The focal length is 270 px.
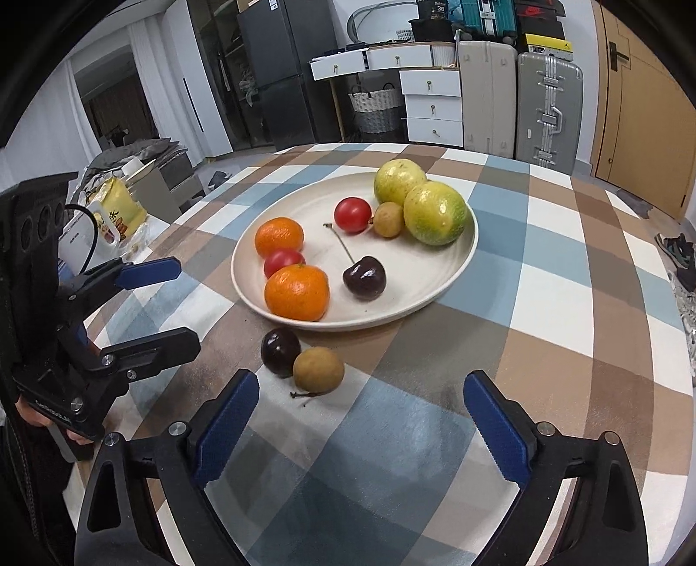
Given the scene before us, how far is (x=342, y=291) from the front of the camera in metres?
0.21

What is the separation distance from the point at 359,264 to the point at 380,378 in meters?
0.08

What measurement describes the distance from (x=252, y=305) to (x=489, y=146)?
1.76 metres

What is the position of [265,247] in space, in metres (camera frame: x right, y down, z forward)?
(-0.083, -0.046, 0.219)

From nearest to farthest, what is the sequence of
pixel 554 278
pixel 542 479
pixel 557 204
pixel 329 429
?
1. pixel 542 479
2. pixel 329 429
3. pixel 554 278
4. pixel 557 204

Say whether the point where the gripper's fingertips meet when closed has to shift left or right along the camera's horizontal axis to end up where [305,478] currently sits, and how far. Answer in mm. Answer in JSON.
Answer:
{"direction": "left", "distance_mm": 32}

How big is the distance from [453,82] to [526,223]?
157.6 cm

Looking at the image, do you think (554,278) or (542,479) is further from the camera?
(554,278)

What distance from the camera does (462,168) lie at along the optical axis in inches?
13.00

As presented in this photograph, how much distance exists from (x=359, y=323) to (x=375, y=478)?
0.09 metres

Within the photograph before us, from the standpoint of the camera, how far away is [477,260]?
0.21 metres

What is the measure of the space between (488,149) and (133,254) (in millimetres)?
1860

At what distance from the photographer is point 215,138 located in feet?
8.44

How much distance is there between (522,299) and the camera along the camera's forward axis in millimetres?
176

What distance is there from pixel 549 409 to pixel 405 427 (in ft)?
0.29

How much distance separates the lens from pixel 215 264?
270mm

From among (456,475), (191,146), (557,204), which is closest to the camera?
(456,475)

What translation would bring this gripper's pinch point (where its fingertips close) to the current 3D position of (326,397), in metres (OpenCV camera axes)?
(-0.022, 0.022, 0.026)

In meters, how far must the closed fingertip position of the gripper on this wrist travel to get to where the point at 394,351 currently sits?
0.04

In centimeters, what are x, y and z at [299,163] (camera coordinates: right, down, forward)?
(-11.8, -26.3, 45.3)

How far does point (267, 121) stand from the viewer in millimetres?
1950

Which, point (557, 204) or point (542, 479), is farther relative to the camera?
point (557, 204)

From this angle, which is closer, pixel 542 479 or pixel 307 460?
pixel 542 479

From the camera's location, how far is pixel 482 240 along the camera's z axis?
224 millimetres

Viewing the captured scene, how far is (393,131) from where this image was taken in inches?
66.43

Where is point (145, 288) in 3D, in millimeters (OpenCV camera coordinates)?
(-291, -17, 274)

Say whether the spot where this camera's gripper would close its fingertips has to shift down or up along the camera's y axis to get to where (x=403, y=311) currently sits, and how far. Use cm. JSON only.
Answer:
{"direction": "up", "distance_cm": 3.1}
